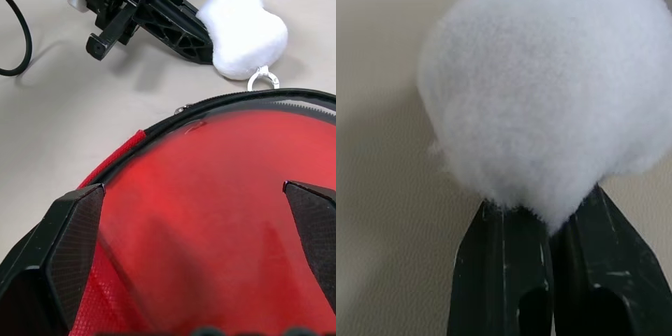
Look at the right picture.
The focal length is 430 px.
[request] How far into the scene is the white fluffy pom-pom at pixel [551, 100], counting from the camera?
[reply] 6.2 cm
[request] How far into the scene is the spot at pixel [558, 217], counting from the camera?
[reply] 6.8 cm
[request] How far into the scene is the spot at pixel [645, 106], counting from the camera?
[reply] 7.3 cm
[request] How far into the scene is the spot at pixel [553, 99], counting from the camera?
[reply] 6.3 cm
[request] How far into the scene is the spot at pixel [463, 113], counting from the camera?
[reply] 6.5 cm
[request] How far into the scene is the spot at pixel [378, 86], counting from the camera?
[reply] 11.7 cm
